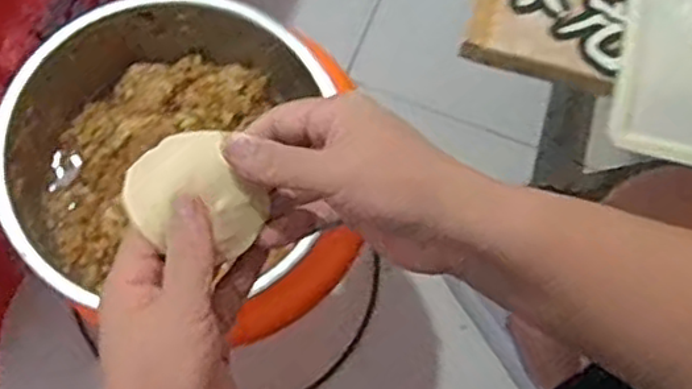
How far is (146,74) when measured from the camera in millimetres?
575

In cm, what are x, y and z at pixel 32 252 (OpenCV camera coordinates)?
(-19.9, 3.7, 48.5)

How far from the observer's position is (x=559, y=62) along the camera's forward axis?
384 mm

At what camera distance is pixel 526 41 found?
38.7 centimetres

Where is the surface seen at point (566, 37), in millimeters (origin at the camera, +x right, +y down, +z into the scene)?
(104, -75, 393)

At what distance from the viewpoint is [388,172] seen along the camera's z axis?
0.36 meters

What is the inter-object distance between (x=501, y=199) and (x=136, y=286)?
6.43 inches

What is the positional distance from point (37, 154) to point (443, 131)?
539 millimetres

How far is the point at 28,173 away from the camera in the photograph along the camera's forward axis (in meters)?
0.53

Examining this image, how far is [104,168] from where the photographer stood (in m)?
0.56

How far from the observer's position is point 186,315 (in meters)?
0.33

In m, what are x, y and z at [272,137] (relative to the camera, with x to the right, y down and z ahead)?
(-0.036, -0.027, 0.375)

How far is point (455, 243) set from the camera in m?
0.35

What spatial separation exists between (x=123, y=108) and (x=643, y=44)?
1.141 feet

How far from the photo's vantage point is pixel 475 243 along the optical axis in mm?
351
